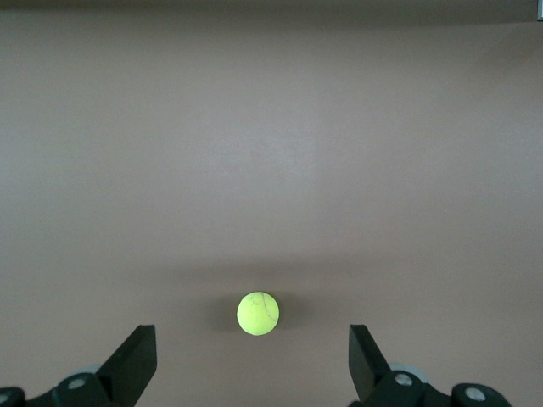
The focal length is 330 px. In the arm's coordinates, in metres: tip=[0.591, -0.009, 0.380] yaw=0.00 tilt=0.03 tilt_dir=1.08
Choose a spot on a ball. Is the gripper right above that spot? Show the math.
Ball: pixel (257, 313)
Going straight down, the gripper lands at: (264, 231)
Gap right in the image ~ -0.012 m
Gap up in the image ~ -0.116 m
Image right, in the arm's axes = (cos(yaw), sin(yaw)) = (cos(0.00), sin(0.00)) = (1.000, 0.000)
Image up, in the arm's axes = (-sin(yaw), cos(yaw)) = (0.000, 1.000)
Move = gap right * image right + gap up * image up = -0.012 * (1.000, 0.000) + (-0.116) * (0.000, 1.000) = (-0.012, -0.116) m
Goal = tip + move = (0.591, -0.009) + (-0.012, -0.116) = (0.579, -0.125) m
Length of the move = sqrt((-0.012)**2 + (-0.116)**2) = 0.117 m
Lined up (within 0.02 m)? 0.117 >= 0.02, so no
